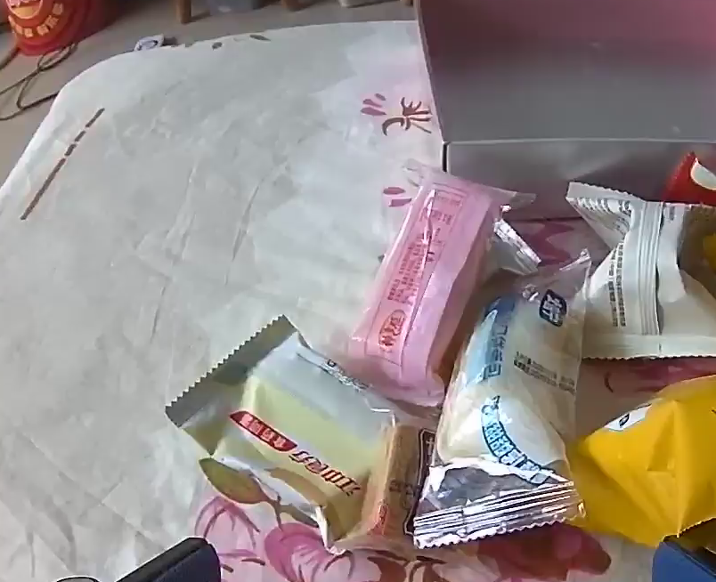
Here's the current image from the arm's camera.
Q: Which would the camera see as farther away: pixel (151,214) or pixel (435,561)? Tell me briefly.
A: Ranking pixel (151,214) and pixel (435,561) by depth, the farther comes out as pixel (151,214).
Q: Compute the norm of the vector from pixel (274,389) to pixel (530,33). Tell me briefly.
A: Measured point to point, pixel (274,389) and pixel (530,33) are 31.4 cm apart.
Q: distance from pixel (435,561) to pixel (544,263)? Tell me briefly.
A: The straight-line distance between pixel (435,561) and pixel (544,263) is 14.3 cm.
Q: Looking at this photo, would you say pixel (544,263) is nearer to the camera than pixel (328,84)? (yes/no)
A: Yes.
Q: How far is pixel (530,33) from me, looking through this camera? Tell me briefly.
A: Pixel (530,33) appears at a camera distance of 42.0 cm.
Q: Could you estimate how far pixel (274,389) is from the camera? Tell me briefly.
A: Pixel (274,389) lies at roughly 24.1 cm from the camera.
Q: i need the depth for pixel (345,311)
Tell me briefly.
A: The depth of pixel (345,311) is 28.3 cm.
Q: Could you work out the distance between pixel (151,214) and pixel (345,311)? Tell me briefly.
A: Taking depth into account, pixel (151,214) and pixel (345,311) are 13.2 cm apart.
